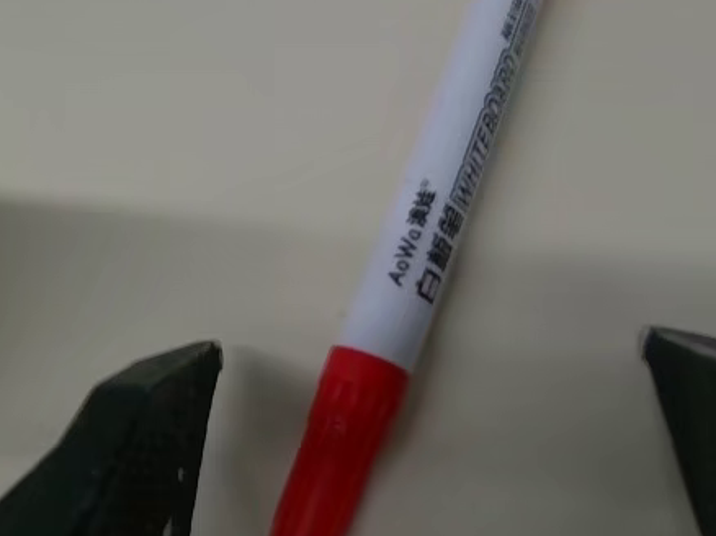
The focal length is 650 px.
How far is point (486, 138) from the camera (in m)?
0.107
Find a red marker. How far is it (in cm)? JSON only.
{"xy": [363, 384], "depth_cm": 9.4}
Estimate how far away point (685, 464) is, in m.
0.084
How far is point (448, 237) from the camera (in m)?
0.102
